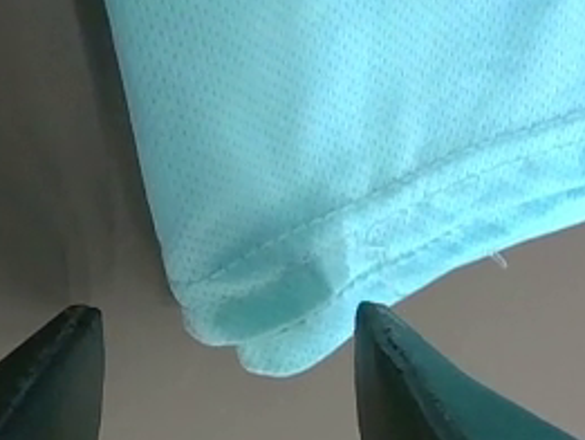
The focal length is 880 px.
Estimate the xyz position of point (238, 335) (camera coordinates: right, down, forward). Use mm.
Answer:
(-10, 21, 162)

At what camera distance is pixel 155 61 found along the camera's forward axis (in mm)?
131

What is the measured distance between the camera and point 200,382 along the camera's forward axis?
0.176m

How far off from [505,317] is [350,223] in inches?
2.54

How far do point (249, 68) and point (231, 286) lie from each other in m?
0.041

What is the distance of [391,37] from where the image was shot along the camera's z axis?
0.149m

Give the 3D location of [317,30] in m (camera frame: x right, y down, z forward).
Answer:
(0.004, -0.030, 0.141)

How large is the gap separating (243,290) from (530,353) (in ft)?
0.308

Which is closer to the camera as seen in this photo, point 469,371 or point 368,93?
point 368,93

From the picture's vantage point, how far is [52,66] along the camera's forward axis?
0.426ft

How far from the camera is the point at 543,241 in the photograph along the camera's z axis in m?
0.202

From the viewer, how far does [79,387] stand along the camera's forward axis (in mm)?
122

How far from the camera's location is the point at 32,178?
0.137m

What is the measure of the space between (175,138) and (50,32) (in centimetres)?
2.6

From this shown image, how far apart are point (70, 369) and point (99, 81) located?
4.6 cm

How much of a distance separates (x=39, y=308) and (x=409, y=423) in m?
0.073

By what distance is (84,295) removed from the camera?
0.153m

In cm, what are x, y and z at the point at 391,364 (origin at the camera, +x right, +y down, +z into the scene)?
(1.3, 1.9, 11.9)

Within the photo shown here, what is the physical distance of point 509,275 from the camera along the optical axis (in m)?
0.202
